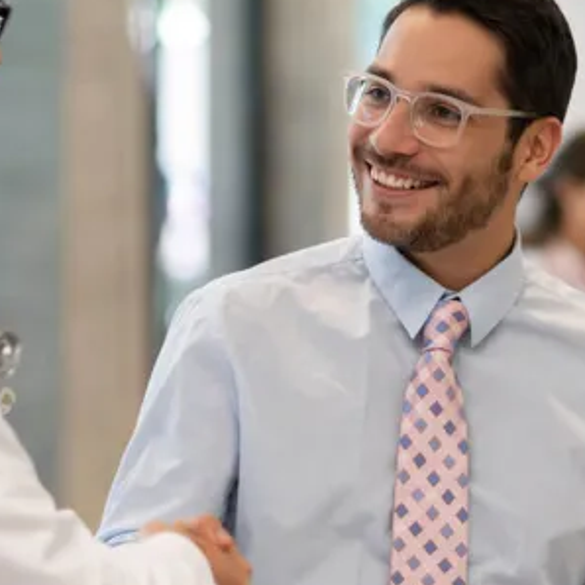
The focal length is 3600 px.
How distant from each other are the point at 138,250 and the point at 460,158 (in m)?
8.77

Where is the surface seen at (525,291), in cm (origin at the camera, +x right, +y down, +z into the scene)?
(26, 0, 399)

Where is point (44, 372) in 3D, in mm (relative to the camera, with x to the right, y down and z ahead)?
(-793, 254, 11474)

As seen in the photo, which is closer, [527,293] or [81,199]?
[527,293]

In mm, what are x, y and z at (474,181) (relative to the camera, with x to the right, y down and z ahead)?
(194, -119, 3861)

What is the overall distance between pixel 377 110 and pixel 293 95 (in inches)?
632

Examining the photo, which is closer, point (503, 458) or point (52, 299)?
point (503, 458)

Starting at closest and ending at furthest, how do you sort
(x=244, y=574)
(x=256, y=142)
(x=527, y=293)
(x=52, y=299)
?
1. (x=244, y=574)
2. (x=527, y=293)
3. (x=52, y=299)
4. (x=256, y=142)

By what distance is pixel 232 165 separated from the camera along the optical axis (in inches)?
769

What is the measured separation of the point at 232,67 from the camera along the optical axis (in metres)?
19.6

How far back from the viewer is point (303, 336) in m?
3.87

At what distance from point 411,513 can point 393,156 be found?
0.38m

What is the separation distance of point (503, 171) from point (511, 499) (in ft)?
1.19

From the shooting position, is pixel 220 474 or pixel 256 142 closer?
pixel 220 474

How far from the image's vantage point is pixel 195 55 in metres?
19.1

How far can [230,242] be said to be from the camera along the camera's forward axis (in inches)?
777

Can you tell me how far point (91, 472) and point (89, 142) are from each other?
1.10 meters

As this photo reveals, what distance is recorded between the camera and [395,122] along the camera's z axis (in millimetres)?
3821

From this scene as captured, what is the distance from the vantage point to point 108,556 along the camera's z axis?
307cm

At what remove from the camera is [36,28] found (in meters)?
11.3

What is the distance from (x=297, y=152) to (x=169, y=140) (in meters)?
1.31

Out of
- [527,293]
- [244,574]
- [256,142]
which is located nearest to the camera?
[244,574]

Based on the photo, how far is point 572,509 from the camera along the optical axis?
3.81 metres
